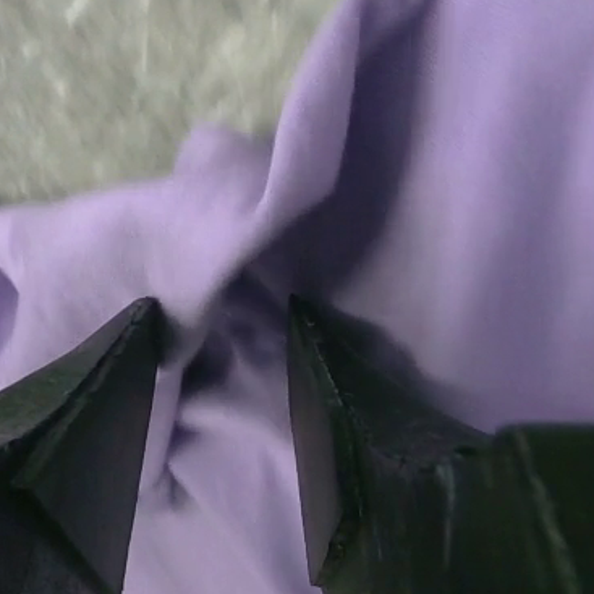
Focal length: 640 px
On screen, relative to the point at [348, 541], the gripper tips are higher.
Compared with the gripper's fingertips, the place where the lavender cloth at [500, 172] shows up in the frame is higher.
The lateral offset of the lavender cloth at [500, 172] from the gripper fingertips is 4.7 cm right.
